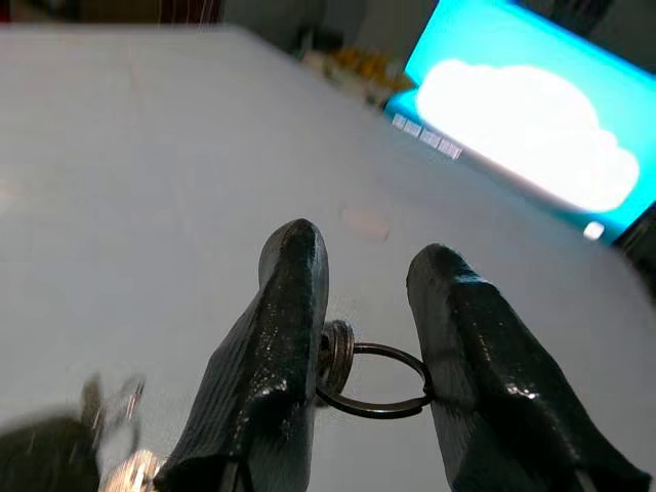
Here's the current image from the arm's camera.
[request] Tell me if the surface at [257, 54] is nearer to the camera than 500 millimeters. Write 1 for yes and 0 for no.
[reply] 0
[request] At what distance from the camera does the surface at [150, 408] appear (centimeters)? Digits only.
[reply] 18.7
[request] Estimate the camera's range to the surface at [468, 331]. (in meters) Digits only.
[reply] 0.066
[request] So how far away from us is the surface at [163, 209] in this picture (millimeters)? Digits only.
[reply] 304
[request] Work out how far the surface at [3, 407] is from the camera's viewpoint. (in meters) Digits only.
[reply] 0.165
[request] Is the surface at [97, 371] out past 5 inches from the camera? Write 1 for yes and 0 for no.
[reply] 1
